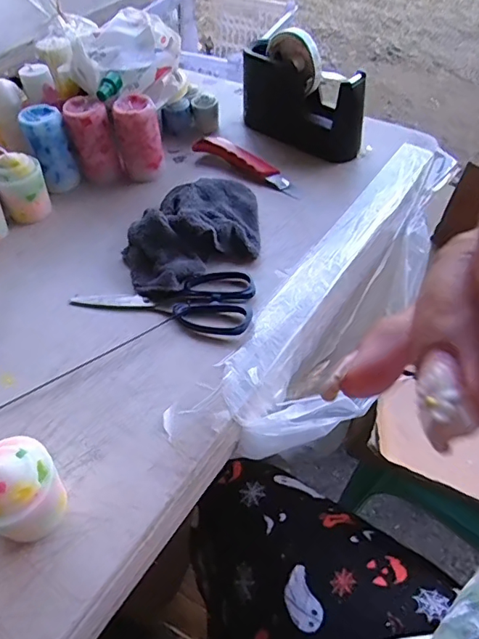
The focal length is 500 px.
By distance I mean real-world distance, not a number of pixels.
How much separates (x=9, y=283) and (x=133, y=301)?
0.150m

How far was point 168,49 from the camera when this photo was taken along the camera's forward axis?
0.640 metres

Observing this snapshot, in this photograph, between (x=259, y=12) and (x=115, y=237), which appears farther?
(x=259, y=12)

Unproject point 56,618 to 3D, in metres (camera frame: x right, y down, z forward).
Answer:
(-0.117, 0.191, 0.317)

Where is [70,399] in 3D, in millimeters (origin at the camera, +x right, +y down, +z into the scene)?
(-146, 68, 425)

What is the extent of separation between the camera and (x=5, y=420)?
16.24 inches

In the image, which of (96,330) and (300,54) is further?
(300,54)

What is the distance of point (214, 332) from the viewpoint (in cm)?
46.3

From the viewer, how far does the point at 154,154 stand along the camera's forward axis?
2.072 feet

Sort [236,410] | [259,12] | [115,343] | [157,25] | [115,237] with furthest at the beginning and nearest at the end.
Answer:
1. [259,12]
2. [157,25]
3. [115,237]
4. [115,343]
5. [236,410]

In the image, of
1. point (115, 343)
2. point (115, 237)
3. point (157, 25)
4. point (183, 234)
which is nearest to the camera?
point (115, 343)

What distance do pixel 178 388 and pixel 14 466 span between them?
0.150 m

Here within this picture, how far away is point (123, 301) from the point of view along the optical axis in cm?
49.8

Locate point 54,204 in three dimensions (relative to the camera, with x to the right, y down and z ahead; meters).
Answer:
(-0.240, -0.149, 0.640)

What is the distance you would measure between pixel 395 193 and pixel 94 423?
432mm

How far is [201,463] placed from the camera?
15.37 inches

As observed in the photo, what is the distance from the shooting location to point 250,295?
1.612 ft

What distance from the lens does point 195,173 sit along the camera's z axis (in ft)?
2.096

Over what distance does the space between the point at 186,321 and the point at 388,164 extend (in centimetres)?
36.0

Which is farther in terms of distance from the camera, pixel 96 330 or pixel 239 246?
pixel 239 246

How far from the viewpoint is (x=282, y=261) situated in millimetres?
530

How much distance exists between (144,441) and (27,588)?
124 millimetres

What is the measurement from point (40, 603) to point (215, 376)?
8.13 inches
